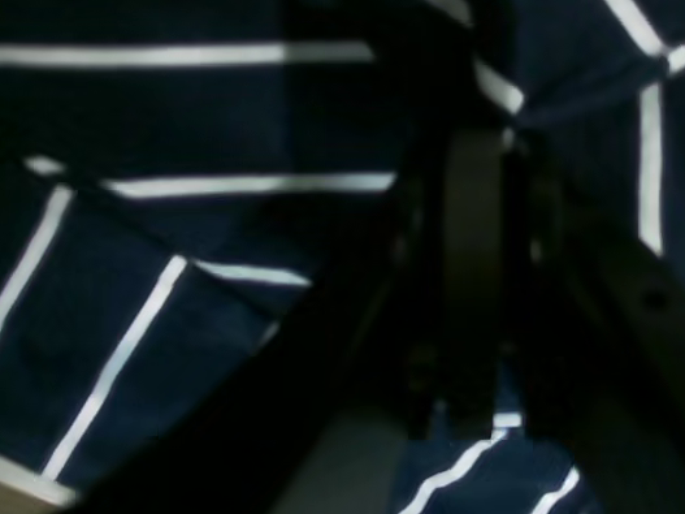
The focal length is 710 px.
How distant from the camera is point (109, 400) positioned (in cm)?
18.9

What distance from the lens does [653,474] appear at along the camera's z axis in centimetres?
6.5

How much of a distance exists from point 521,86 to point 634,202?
1.30 inches

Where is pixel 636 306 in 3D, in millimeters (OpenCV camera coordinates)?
(32, 5, 73)

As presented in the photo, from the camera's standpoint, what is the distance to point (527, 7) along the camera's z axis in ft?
0.40

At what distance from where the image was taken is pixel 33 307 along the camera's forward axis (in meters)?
0.18

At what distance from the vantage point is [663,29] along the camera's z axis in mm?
119

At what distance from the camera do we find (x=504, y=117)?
5.23 inches

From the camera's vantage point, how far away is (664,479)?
0.205 ft

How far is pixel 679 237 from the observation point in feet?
0.45

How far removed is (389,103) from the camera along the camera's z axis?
138 mm

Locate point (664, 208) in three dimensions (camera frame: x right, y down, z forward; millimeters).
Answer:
(65, -10, 134)

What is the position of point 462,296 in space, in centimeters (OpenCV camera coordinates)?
(1.6, 0.5, 9.2)
